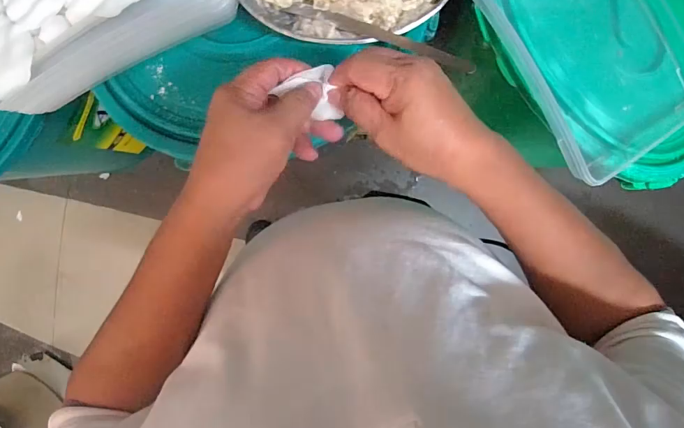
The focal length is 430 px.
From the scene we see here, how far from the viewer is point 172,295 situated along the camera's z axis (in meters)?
0.286

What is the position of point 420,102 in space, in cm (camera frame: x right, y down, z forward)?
(5.3, -7.5, 27.9)

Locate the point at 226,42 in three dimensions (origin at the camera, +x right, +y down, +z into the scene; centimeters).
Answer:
(-13.2, -20.9, 47.3)

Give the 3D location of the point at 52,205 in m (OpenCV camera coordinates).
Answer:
(-1.093, -0.069, 1.370)

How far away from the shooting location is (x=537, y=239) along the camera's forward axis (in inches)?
11.72

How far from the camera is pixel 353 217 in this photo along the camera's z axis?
33.1 cm

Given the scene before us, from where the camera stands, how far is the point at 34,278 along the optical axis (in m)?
1.397

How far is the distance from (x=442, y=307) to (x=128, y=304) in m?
0.226

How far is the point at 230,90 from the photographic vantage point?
0.291 m

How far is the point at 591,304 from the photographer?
292 mm

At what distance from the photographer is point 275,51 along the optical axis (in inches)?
19.13

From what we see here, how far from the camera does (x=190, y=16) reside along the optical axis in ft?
1.303

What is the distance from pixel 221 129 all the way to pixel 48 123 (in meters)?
0.407

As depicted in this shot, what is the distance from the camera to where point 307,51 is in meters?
0.487
